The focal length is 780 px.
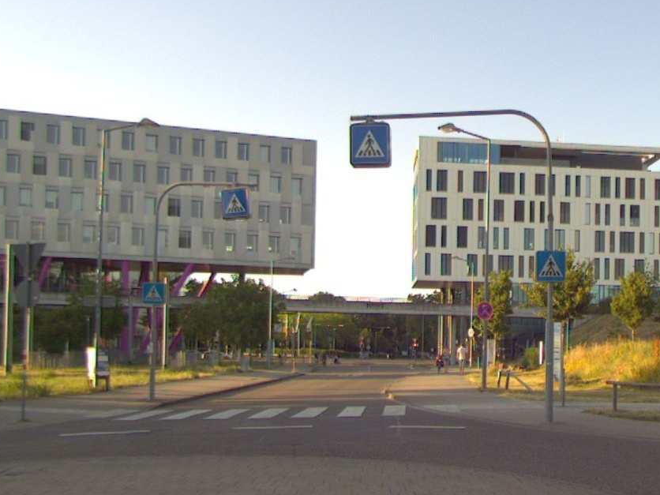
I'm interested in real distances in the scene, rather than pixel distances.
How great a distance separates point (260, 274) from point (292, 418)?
56468 millimetres

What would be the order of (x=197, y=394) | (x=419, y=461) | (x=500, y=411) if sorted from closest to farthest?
(x=419, y=461)
(x=500, y=411)
(x=197, y=394)

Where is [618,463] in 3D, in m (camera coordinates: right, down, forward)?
(3.50, 2.51, 8.89)

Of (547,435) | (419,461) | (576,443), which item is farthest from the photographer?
(547,435)

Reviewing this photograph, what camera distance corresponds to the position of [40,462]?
10.2 metres

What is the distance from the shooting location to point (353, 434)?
12394mm

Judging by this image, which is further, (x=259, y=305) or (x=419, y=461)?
(x=259, y=305)

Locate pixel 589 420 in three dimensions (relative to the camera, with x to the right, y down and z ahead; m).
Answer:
(4.83, 3.08, 13.80)

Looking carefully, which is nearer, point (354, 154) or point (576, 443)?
point (576, 443)

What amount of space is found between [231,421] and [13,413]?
18.6 feet

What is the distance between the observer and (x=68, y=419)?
55.6 feet

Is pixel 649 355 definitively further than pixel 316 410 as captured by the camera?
Yes

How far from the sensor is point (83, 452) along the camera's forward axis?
36.0 feet

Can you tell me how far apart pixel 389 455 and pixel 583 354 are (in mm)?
28114

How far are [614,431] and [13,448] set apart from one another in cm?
912

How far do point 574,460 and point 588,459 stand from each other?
20 centimetres

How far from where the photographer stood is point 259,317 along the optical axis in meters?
69.4

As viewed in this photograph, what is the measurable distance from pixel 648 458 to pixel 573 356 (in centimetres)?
2772

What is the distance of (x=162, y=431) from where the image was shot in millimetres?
13622

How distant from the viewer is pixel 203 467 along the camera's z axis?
31.2 feet

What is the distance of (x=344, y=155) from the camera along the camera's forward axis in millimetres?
16051

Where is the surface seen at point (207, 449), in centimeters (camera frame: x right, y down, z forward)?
(-174, 280, 1140)

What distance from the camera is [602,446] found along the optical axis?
10.2 metres
